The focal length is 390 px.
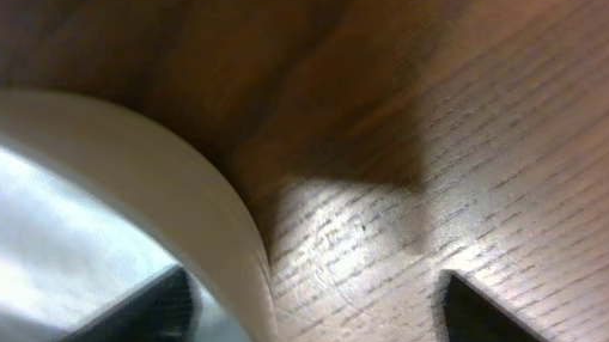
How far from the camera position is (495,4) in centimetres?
7.8

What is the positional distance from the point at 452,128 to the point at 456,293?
37mm

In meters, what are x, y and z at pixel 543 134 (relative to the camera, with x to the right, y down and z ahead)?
(0.056, -0.008, 0.088)

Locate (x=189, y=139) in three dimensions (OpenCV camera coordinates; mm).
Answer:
(-28, -8, 95)

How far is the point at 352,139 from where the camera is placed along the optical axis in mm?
92

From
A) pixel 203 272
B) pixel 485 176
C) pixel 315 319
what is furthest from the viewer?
pixel 315 319

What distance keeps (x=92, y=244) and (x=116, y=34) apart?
0.186ft

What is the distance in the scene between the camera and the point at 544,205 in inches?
3.76

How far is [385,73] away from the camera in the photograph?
86 millimetres

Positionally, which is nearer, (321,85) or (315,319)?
(321,85)

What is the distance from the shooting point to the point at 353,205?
0.326 feet

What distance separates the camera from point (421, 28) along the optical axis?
0.081 metres

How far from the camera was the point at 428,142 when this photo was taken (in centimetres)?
9.1

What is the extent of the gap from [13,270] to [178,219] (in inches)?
2.89

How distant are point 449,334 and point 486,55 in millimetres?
61

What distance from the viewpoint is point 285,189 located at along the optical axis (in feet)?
0.326

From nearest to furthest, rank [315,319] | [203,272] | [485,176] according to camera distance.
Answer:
[203,272], [485,176], [315,319]

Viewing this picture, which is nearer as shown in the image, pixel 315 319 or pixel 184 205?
pixel 184 205

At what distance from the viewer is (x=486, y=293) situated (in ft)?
0.351

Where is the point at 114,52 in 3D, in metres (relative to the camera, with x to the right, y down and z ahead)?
(-0.043, -0.027, 0.088)

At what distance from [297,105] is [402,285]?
58 mm

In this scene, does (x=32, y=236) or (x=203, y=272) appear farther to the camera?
(x=32, y=236)
